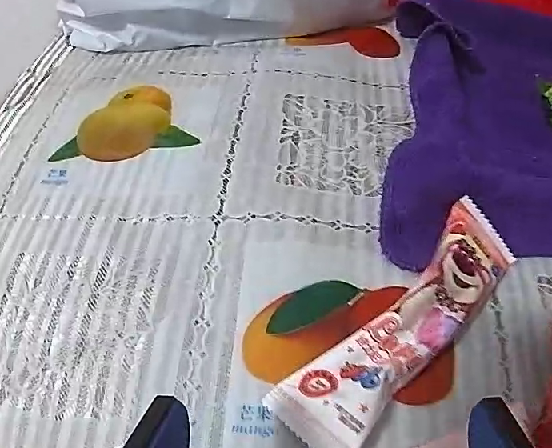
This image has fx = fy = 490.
**Check whether the spot at pixel [110, 250] lies at a greater depth than the spot at pixel [26, 18].
1. Yes
2. No**
2

**Give the 3D distance separating the spot at pixel [303, 222] and the spot at pixel [490, 14].
1. 0.12 m
2. 0.03 m
3. 0.06 m
4. 0.23 m**
4

**In this image, which is closer: the spot at pixel [509, 396] or the spot at pixel [490, 14]?
1. the spot at pixel [490, 14]
2. the spot at pixel [509, 396]**
2

**The spot at pixel [110, 250] and the spot at pixel [509, 396]: distance?
1. 0.09 m
2. 0.18 m
3. 0.12 m**
2

